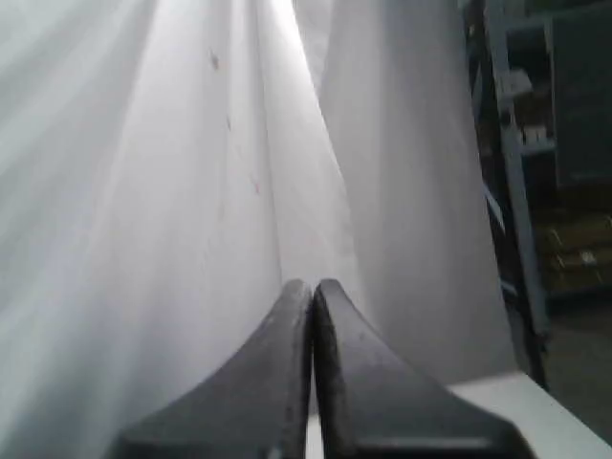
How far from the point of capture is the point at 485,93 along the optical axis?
96.4 centimetres

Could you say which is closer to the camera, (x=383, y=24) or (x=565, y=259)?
(x=383, y=24)

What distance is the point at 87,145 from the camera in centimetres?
91.9

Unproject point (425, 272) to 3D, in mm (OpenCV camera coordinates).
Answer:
(237, 124, 937)

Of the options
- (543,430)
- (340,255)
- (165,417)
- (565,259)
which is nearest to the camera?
(165,417)

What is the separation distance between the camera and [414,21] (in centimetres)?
94.1

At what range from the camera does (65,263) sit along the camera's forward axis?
91.8cm

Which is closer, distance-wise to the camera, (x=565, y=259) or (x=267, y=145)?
(x=267, y=145)

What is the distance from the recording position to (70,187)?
3.014 feet

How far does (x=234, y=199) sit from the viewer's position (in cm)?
95.5

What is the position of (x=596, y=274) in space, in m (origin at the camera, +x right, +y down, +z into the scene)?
(1.787, 0.403, 2.926)

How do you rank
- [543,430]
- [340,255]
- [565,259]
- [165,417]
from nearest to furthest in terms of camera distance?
[165,417] → [543,430] → [340,255] → [565,259]

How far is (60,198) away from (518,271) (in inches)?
36.25

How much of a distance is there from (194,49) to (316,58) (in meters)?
0.248

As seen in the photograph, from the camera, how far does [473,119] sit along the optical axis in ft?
3.149

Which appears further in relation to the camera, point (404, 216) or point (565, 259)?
point (565, 259)

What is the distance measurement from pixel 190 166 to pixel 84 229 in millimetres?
237

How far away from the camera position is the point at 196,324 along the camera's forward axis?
0.942 meters

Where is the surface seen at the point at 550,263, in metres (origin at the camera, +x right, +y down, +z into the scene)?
(1.607, 0.355, 3.122)

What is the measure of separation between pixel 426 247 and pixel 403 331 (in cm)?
17.2

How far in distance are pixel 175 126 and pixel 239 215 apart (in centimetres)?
22.0

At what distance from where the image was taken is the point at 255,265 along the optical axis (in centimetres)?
94.7

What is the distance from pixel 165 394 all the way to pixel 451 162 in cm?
73.2
